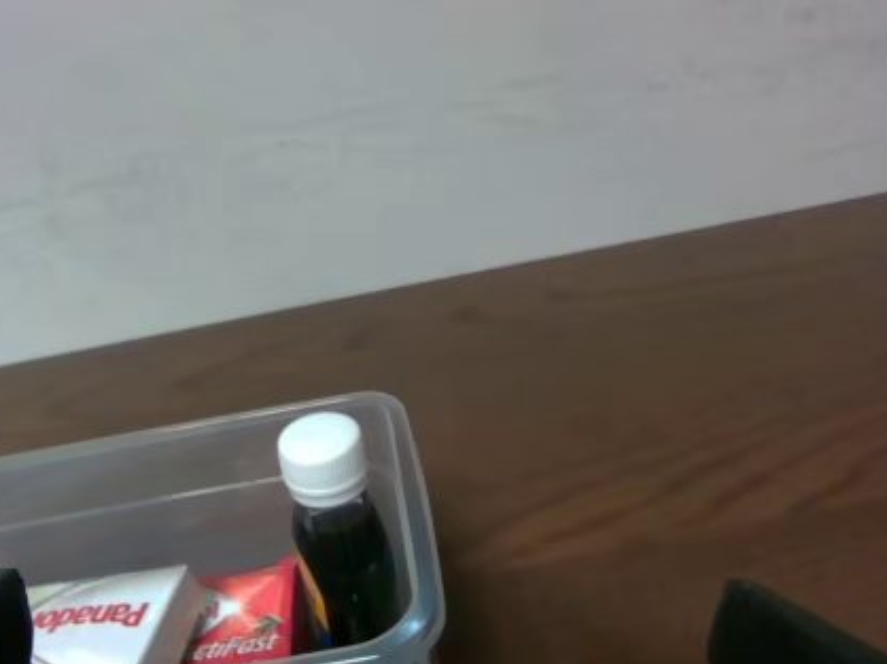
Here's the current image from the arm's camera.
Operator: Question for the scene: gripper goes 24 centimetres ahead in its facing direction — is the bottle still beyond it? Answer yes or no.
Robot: No.
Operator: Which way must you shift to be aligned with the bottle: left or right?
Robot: Left.
